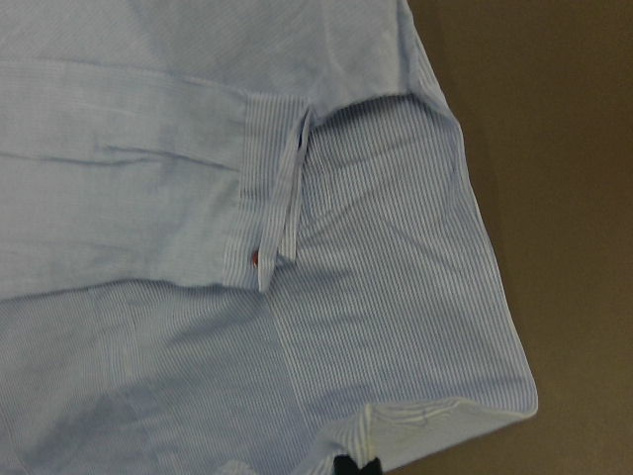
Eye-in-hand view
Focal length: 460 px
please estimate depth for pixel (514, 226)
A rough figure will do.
It's roughly 0.26 m from the lens.
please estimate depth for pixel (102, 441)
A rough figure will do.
It's roughly 0.30 m from the lens.
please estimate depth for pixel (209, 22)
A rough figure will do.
It's roughly 0.27 m from the lens.
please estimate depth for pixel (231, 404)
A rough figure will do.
It's roughly 0.29 m from the lens.
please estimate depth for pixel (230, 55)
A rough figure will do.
It's roughly 0.27 m from the lens.
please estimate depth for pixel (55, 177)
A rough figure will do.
It's roughly 0.29 m from the lens.
